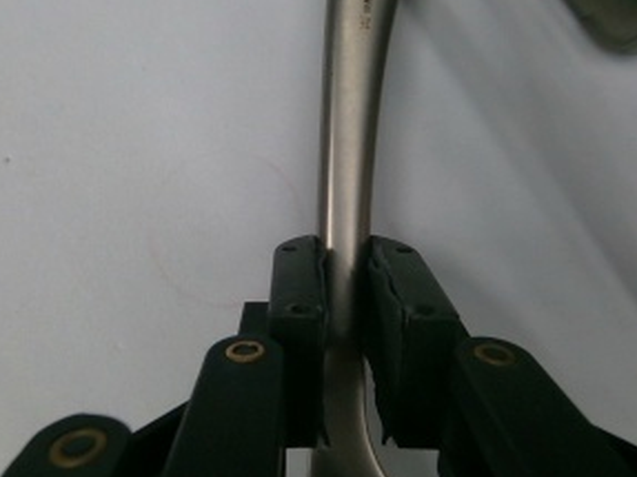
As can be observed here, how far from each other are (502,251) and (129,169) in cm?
9.3

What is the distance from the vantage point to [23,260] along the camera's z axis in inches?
4.63

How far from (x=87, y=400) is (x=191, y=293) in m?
0.038

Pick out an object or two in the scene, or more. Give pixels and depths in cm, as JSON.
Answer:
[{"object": "shiny handle", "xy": [351, 140], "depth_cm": 9.1}]

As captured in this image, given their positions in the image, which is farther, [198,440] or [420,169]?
[420,169]

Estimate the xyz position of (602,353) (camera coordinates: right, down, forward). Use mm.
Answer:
(67, 27, 116)

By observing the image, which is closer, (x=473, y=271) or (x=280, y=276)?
(x=280, y=276)

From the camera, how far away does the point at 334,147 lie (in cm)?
9.1

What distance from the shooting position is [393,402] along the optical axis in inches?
2.97

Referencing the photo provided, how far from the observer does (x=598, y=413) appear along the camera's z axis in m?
0.117

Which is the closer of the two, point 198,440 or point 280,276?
point 198,440

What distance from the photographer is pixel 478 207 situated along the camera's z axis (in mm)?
117

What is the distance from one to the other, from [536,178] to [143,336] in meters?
0.102

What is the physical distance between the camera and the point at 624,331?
0.382 ft

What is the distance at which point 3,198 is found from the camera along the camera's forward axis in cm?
11.8

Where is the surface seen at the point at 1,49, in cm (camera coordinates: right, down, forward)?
(-8.1, -4.8, 11.8)

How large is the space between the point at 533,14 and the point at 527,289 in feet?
0.213

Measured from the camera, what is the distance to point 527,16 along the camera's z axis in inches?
4.58
